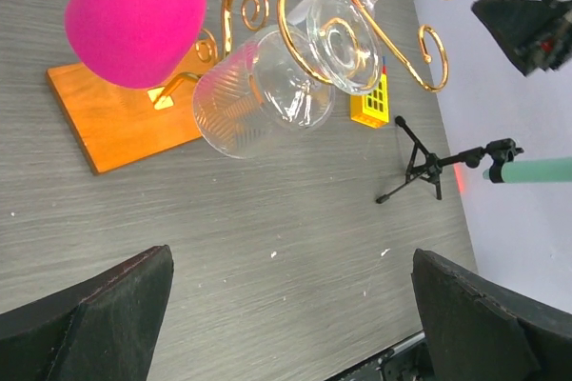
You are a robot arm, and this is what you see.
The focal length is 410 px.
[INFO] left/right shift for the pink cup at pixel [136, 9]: left 9 cm
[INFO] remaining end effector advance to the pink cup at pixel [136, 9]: 16 cm
